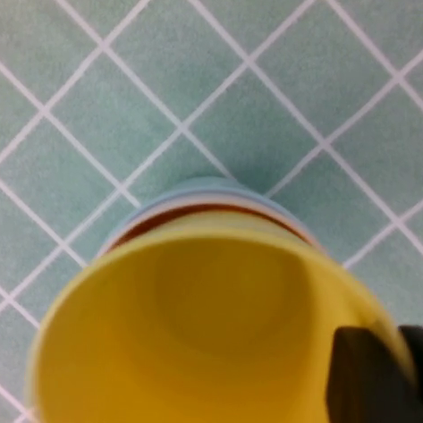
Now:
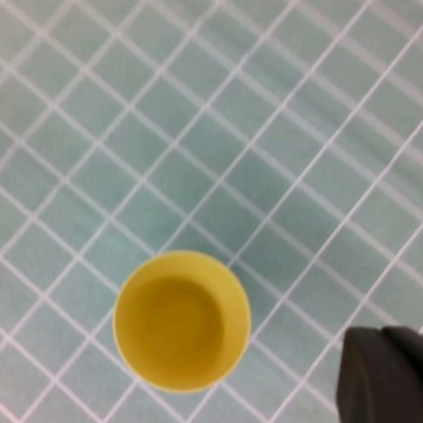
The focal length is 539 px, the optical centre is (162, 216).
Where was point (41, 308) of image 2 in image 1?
out of view
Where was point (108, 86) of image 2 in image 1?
out of view
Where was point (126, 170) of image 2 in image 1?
out of view
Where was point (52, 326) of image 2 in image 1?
[3, 222]
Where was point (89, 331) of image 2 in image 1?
[62, 236]
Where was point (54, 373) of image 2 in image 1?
[8, 287]
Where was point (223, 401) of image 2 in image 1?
hidden
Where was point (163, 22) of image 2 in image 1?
out of view
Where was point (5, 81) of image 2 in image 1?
out of view
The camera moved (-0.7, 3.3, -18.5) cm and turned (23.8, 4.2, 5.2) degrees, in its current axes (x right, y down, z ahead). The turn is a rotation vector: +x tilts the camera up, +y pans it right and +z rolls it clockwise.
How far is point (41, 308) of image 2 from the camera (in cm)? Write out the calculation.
Same point in image 1: out of view, so can't triangulate
Depth ~ 43.1 cm
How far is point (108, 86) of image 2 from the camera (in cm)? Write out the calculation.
Same point in image 1: out of view, so can't triangulate
Depth ~ 46.0 cm
